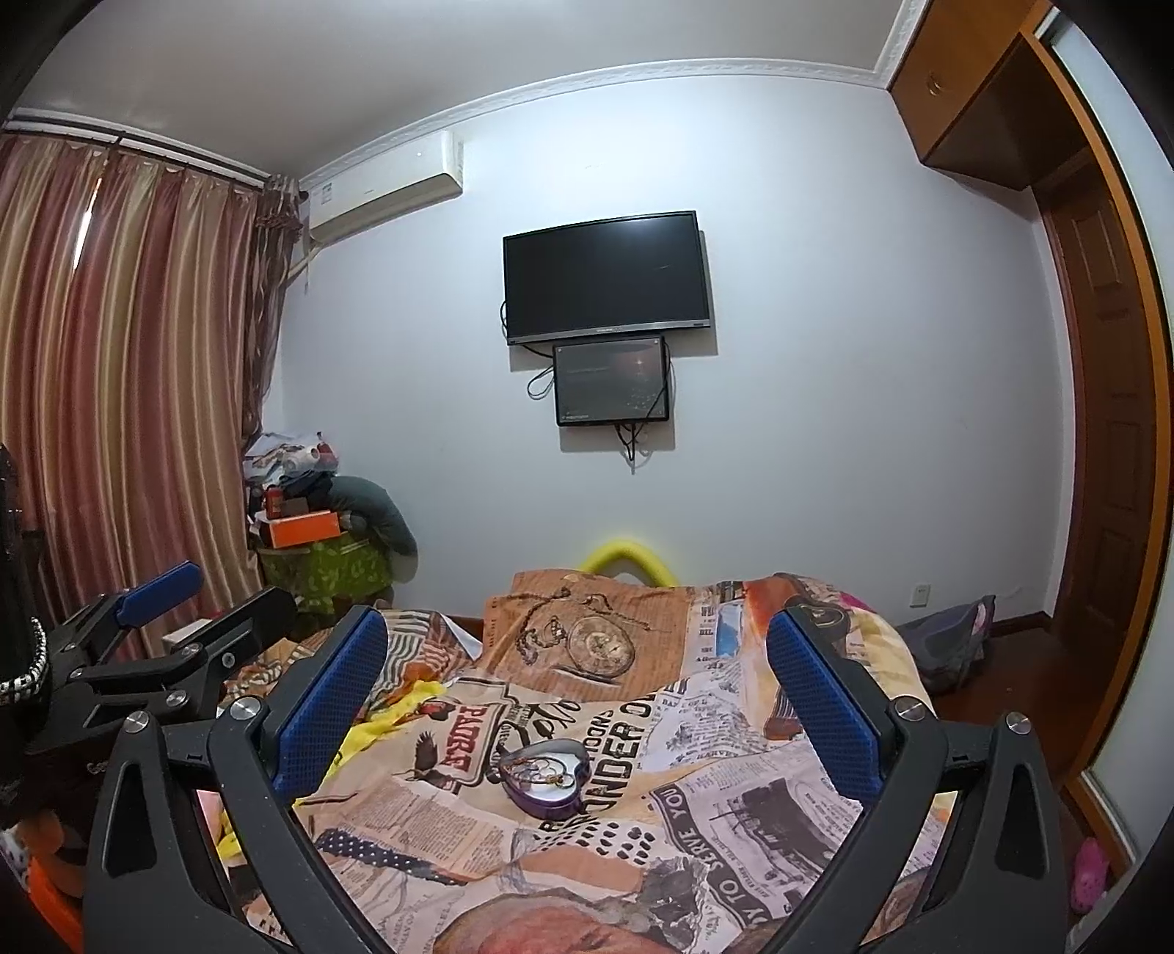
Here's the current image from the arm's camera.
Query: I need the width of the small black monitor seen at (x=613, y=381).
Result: It measures about 15.5 inches.
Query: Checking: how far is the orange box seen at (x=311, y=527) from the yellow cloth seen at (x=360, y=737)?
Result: Roughly 46.5 inches in a straight line.
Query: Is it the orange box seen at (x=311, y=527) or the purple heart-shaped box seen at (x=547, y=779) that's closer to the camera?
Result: the purple heart-shaped box
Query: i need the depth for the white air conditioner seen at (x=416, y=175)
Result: Around 60.3 inches.
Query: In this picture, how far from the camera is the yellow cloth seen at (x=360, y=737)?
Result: About 21.4 inches from the camera.
